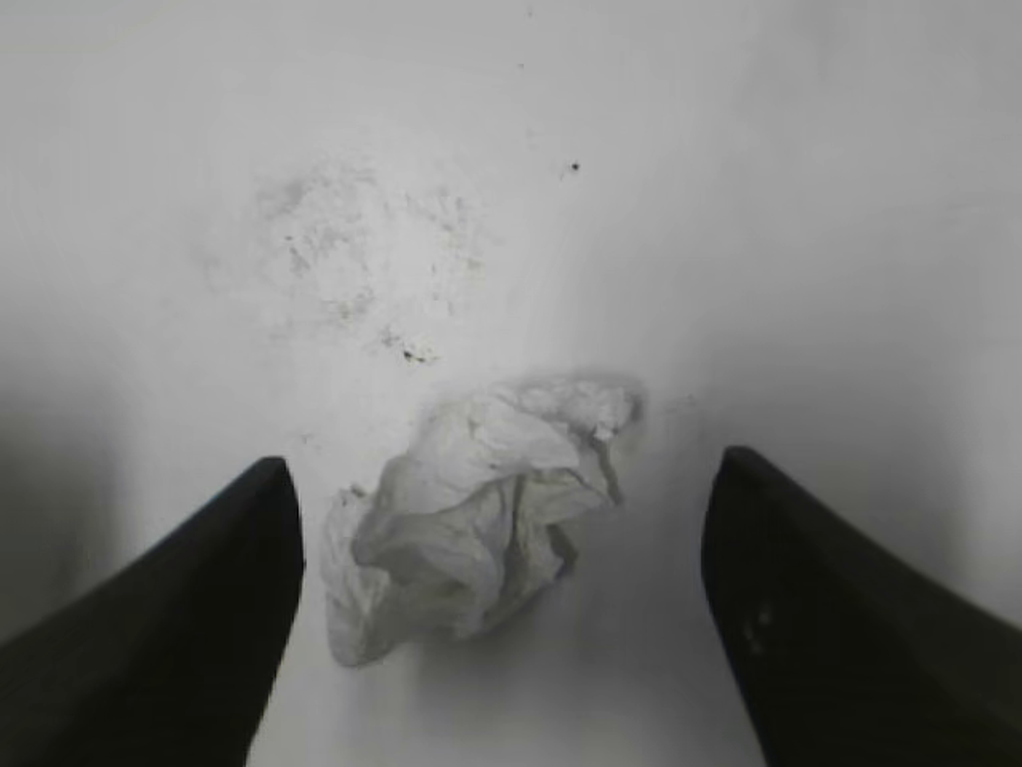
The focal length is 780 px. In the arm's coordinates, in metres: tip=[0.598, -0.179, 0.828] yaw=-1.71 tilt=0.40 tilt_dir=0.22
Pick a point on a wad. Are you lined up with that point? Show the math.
Wad: pixel (471, 520)
Where the gripper would land: (534, 463)
Offset right in the image ≈ -0.012 m
Offset up in the image ≈ -0.012 m
Image right, in the arm's axes = (cos(yaw), sin(yaw)) = (cos(-1.71), sin(-1.71)) = (-0.139, -0.990)
Image up, in the arm's axes = (-sin(yaw), cos(yaw)) = (0.990, -0.139)
Move = offset right · image right + offset up · image up = -0.012 · (-0.139, -0.990) + (-0.012) · (0.990, -0.139) = (-0.010, 0.014) m
Goal = tip + move = (0.598, -0.179) + (-0.010, 0.014) = (0.588, -0.165) m
Distance to move = √((-0.010)² + 0.014²) = 0.017 m
Lined up (within 0.02 m)? 0.017 < 0.02, so yes
